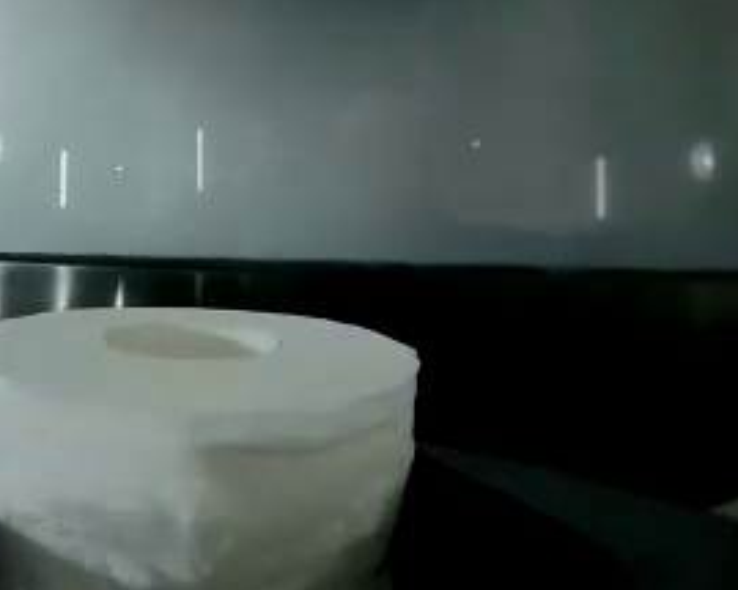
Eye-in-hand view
> Quick one: depth of the spot at <322, 83>? No need to be exact.
approx. 342 millimeters
> distance from the spot at <45, 267> to the spot at <322, 83>? No need to be exact.
approx. 322 millimeters
> From the camera, how far is the spot at <231, 292>? No need to be exact.
approx. 354 millimeters
